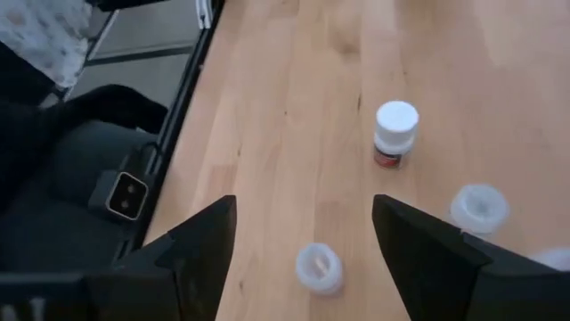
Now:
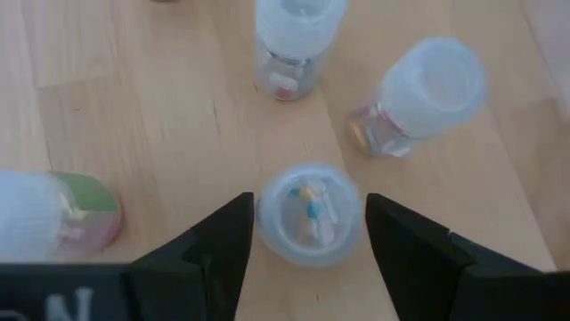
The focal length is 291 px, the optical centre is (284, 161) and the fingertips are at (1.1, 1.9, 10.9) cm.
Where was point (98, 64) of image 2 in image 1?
[347, 195]
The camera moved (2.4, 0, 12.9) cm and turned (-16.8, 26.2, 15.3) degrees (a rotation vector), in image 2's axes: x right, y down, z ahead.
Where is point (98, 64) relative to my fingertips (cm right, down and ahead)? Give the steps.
Same point in image 1: (347, 195)
Lens distortion: small
With the camera's turn undone = (347, 195) rotated by (16.8, -26.2, -15.3) degrees = (207, 109)
Parallax in x = 207 − 98 = 109 px
Pixels from centre = 207 − 284 = -77 px
Depth = (focal length × move right − pixels from centre × move ahead) / parallax = (291 × 2.4 − (-77) × 12.9) / 109 = (698.4 − (-993.3)) / 109 = 1691.7 / 109 = 15.5 cm
Right of the camera = (x − centre x) × depth / focal length = (98 − 284) × 15.5 / 291 = -9.9 cm
Down from the camera = (y − centre y) × depth / focal length = (64 − 161) × 15.5 / 291 = -5.2 cm
Offset = (right, down, depth) − fingertips = (-9.9, -5.2, 15.5) − (1.1, 1.9, 10.9) = (-11.0, -7.1, 4.6) cm
Would the fingertips close on that exact spot? no
